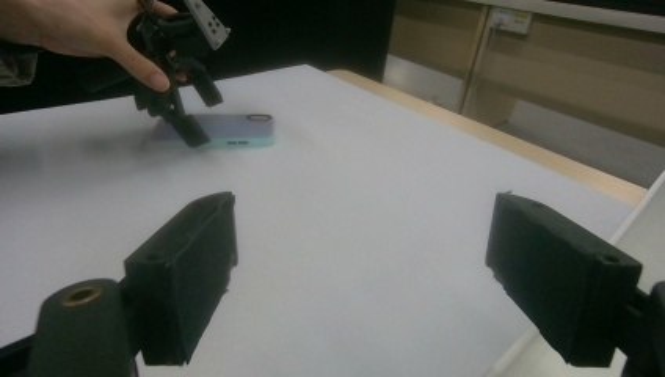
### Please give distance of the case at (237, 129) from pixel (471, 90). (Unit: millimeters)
1591 mm.

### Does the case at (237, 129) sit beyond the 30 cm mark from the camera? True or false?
True.

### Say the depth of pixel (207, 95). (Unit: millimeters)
439 mm.

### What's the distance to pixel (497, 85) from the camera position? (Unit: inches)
64.1 in.

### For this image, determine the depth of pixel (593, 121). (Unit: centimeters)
138.9 cm.

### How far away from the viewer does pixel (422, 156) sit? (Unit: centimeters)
41.0 cm.

